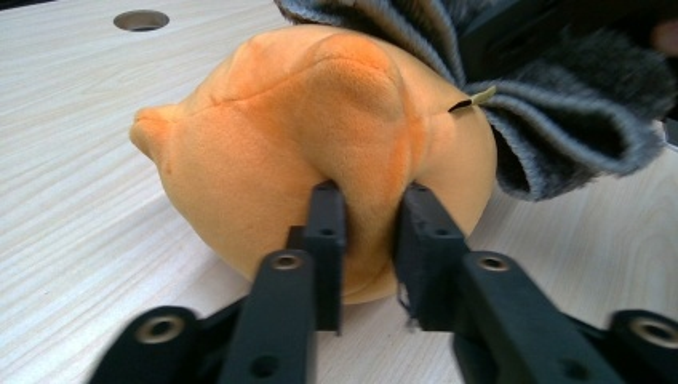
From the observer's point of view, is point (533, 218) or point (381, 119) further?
point (533, 218)

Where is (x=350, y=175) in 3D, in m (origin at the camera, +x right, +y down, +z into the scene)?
(0.003, -0.005, 0.093)

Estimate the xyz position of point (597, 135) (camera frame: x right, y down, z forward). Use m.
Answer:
(0.093, -0.021, 0.124)

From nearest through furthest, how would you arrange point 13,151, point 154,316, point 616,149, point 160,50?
point 154,316 < point 616,149 < point 13,151 < point 160,50

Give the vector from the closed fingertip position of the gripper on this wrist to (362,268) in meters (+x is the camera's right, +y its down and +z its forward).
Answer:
(-0.003, 0.020, -0.010)

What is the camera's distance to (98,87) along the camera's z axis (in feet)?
0.851

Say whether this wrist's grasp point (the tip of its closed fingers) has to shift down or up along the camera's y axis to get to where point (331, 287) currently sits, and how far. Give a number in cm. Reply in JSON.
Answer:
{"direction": "down", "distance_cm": 1.9}

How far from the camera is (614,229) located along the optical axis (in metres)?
0.226

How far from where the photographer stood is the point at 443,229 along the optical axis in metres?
0.077

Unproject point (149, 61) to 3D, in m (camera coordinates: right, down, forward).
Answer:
(-0.160, -0.110, 0.291)

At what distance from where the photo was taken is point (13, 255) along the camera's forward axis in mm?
165

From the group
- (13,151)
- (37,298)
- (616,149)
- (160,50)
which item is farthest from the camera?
(160,50)

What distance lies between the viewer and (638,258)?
0.212m

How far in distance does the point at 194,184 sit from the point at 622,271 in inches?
9.40

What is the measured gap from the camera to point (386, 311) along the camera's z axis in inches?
6.65

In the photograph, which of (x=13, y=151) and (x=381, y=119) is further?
(x=13, y=151)

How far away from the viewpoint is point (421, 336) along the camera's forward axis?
162 millimetres

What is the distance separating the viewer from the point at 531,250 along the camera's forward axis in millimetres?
206

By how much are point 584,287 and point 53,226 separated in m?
0.287

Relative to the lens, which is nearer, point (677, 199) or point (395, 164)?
point (395, 164)

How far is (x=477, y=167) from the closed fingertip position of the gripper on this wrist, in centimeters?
4.0

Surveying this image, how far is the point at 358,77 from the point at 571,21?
86mm

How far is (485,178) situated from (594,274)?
13.0cm

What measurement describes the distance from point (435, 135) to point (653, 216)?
0.782 feet

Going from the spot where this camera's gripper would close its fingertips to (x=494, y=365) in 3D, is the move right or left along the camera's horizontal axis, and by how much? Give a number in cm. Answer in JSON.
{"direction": "right", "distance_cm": 1.8}

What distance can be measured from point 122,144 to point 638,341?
25.7cm

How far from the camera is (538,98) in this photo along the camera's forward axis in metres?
0.131
